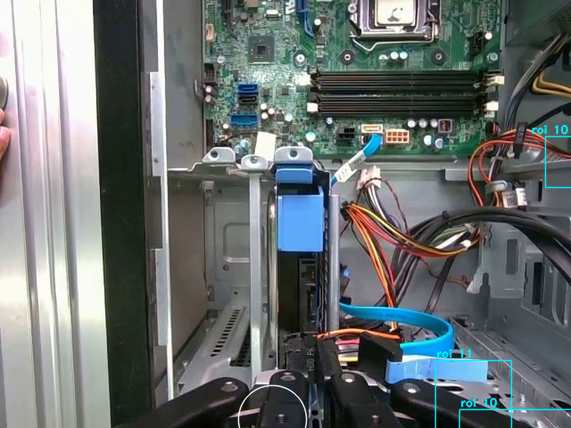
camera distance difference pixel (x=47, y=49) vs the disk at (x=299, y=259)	0.151 m
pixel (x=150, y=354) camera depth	0.156 m
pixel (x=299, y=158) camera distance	0.160 m
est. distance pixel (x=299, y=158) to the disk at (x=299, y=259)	0.048 m
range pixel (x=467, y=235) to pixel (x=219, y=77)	0.246 m
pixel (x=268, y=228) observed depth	0.174 m
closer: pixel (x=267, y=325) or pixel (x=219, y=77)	Pixel (x=267, y=325)
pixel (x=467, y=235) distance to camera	0.288 m
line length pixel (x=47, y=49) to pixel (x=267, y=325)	0.330 m
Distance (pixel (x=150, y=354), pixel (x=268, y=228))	0.078 m
